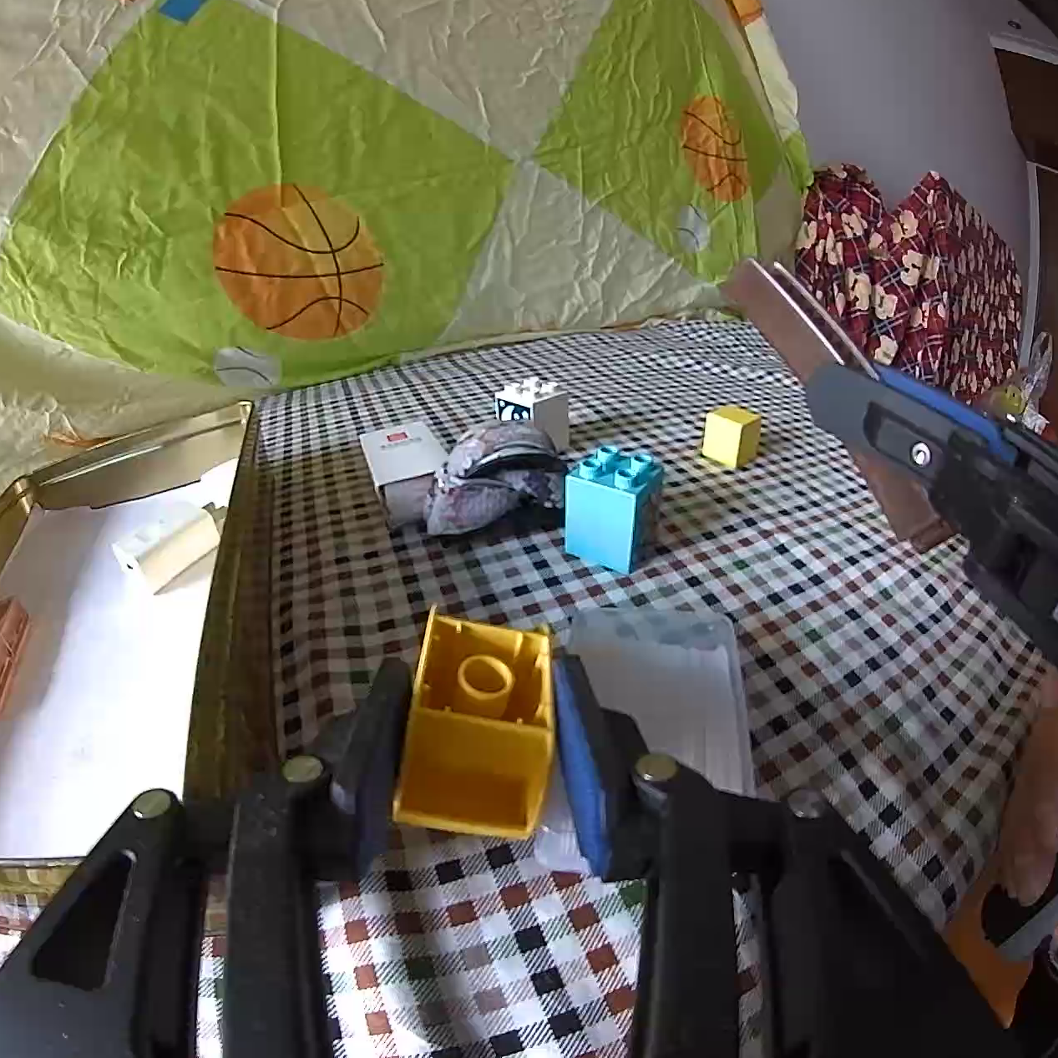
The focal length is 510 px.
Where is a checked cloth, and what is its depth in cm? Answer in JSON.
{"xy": [786, 574], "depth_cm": 19.3}
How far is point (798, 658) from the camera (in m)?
0.156
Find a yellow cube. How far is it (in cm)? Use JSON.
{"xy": [731, 434], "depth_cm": 26.7}
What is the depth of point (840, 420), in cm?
10.4
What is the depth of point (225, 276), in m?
0.362
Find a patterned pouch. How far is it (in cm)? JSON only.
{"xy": [486, 482], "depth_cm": 21.2}
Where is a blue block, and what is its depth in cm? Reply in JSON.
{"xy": [612, 505], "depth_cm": 19.3}
